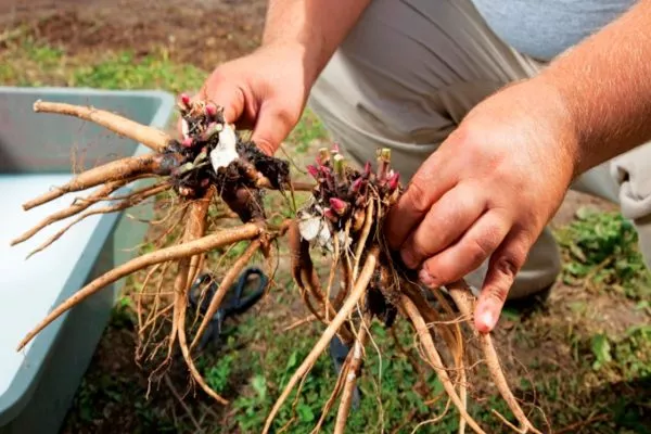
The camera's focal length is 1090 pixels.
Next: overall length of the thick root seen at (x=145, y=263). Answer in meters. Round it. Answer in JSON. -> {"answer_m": 0.22}
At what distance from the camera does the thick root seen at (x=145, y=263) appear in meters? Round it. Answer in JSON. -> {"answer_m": 0.89}
